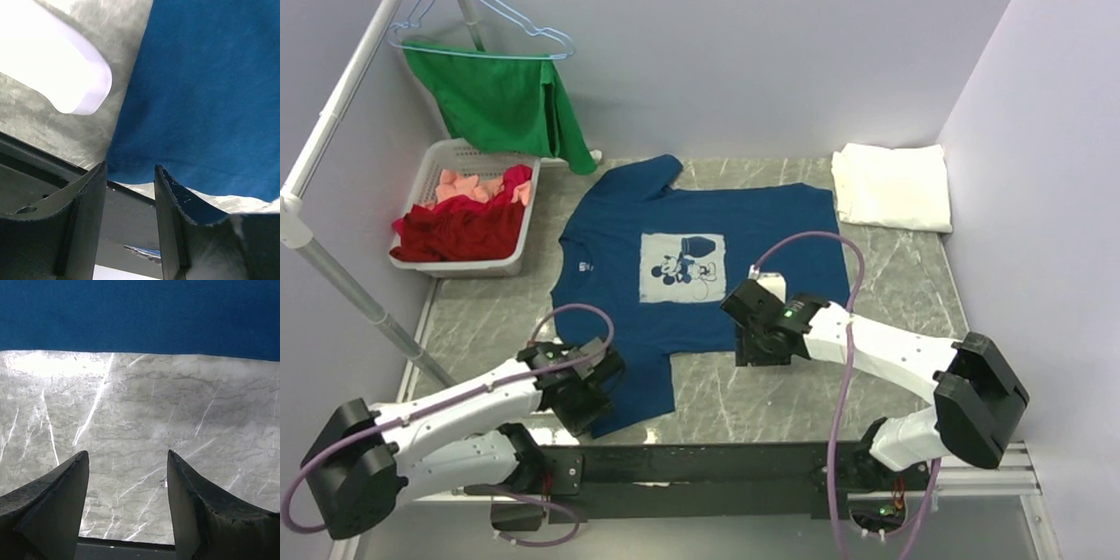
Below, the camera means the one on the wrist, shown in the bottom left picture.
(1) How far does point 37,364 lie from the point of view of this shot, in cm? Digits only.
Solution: 18.8
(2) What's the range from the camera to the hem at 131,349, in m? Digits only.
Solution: 0.180
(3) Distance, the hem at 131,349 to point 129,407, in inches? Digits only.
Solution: 1.6
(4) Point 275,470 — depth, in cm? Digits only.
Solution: 21.3
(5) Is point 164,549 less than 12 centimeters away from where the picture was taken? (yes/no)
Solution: No.
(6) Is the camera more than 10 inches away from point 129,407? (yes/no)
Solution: No.
